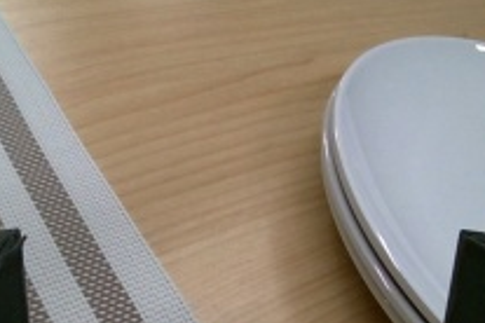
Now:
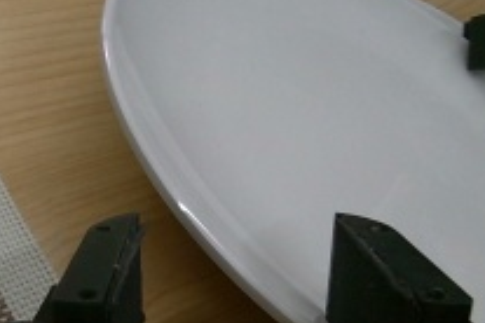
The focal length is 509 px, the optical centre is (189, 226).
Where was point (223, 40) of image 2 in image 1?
[371, 141]
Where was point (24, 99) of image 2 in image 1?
[188, 208]
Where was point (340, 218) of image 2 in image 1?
on the gripper
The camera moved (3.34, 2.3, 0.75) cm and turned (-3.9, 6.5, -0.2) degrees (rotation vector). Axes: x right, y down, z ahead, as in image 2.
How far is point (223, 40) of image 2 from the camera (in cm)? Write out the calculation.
Same point in image 1: (371, 141)
Lens distortion: small
With the camera's turn undone = (371, 141) rotated by (3.9, -6.5, 0.2) degrees = (310, 109)
Parallax in x = 310 - 223 = 87 px
Pixels from centre = 310 - 189 = 121 px
Depth = (focal length × move right - pixels from centre × move ahead) / parallax = (509 × 3.34 - 121 × 0.75) / 87 = (1700.06 - 90.75) / 87 = 1609.31 / 87 = 18.5 cm
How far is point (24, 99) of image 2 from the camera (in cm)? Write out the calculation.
Same point in image 1: (188, 208)
Lens distortion: small
With the camera's turn undone = (188, 208) rotated by (3.9, -6.5, 0.2) degrees = (130, 173)
Parallax in x = 130 - 24 = 106 px
Pixels from centre = 130 - 189 = -59 px
Depth = (focal length × move right - pixels from centre × move ahead) / parallax = (509 × 3.34 - (-59) × 0.75) / 106 = (1700.06 - (-44.25)) / 106 = 1744.31 / 106 = 16.5 cm
